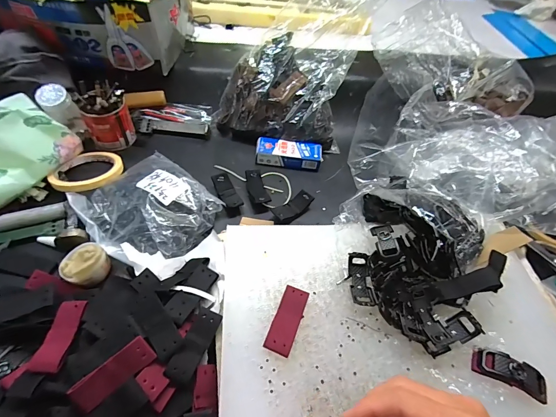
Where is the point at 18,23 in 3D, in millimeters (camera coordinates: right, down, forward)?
(-367, -260, 444)

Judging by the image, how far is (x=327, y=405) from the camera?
0.271 m

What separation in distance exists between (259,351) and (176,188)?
0.226m

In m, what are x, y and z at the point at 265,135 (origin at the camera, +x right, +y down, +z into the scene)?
(-0.021, -0.122, 0.528)

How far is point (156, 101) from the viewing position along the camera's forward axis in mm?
533

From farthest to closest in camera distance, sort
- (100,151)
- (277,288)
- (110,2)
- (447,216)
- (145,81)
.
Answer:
(145,81), (100,151), (110,2), (447,216), (277,288)

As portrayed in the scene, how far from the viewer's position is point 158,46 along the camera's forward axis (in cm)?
48.1

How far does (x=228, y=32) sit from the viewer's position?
65.1cm

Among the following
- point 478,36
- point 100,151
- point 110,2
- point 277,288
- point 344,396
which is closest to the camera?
point 344,396

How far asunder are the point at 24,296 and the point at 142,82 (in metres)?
0.372

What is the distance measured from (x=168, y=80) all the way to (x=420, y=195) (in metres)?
0.448

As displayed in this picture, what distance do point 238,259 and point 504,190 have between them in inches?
15.37

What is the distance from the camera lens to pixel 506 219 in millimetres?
462

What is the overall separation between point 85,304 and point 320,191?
337mm

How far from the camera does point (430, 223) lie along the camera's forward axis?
35.7 centimetres

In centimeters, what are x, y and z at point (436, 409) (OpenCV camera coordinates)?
(9.3, 11.8, 18.4)

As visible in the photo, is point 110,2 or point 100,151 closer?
point 110,2

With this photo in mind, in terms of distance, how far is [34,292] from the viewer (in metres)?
0.334

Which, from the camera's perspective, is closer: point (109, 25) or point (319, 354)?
point (319, 354)

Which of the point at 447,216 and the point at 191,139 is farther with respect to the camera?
the point at 191,139

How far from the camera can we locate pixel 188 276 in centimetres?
33.8

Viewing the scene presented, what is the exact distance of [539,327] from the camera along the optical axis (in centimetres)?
33.2

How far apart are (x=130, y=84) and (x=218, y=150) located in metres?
0.188
